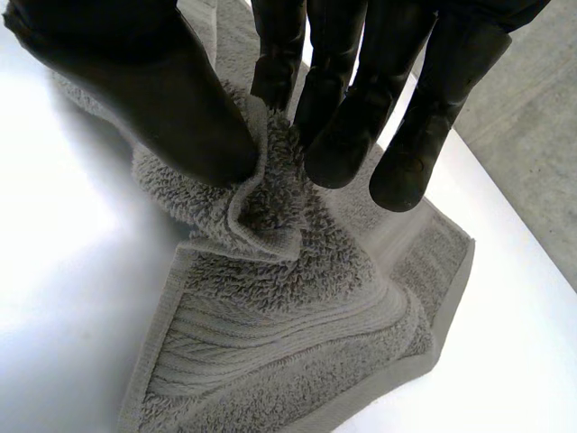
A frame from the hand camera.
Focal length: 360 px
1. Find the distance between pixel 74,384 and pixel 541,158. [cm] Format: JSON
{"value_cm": 69.3}
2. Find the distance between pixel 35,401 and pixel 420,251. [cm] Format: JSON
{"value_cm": 29.5}
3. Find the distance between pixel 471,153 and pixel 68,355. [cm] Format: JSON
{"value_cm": 69.5}
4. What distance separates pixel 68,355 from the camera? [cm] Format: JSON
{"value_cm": 14.9}
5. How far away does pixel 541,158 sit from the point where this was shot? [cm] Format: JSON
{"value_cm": 58.3}
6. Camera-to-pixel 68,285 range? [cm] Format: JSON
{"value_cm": 16.2}
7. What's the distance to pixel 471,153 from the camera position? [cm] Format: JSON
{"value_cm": 65.9}
